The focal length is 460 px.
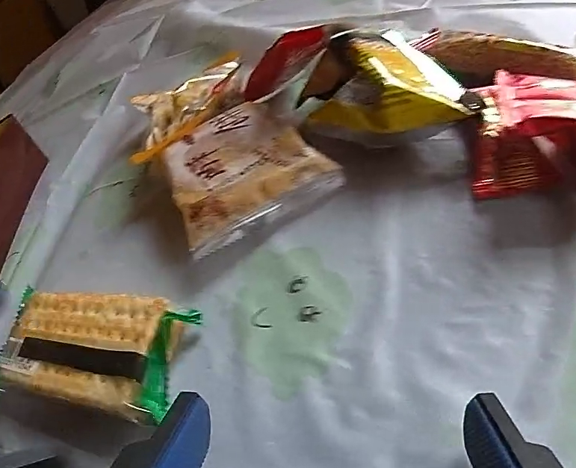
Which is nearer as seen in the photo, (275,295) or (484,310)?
(484,310)

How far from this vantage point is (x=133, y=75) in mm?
399

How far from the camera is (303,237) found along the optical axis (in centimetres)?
19.2

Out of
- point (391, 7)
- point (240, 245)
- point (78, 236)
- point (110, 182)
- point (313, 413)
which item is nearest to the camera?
point (313, 413)

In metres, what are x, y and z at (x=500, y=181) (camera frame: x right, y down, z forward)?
(0.087, -0.023, 0.173)

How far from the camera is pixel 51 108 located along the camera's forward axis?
449mm

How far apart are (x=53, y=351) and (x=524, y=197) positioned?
8.01 inches

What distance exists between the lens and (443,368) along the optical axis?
0.134 meters

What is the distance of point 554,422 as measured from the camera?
0.357ft

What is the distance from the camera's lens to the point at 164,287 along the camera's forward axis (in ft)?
0.647

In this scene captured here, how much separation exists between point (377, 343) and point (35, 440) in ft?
0.495

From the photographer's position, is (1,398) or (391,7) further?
(391,7)

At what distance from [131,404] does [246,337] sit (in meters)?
0.049

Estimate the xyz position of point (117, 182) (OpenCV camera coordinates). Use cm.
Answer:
(-10.6, -3.3, 27.2)

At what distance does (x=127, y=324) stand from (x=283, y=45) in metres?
0.149

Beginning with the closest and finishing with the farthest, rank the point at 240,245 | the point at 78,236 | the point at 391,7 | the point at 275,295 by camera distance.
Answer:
the point at 275,295, the point at 240,245, the point at 78,236, the point at 391,7

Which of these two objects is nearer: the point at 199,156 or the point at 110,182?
the point at 199,156

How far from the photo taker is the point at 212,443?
14.0cm

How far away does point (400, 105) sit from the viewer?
0.618 ft

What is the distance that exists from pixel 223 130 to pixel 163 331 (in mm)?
109

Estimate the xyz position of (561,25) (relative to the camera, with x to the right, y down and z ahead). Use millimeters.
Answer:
(187, -154, 259)

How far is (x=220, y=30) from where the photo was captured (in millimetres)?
363

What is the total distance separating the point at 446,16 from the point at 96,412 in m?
0.334
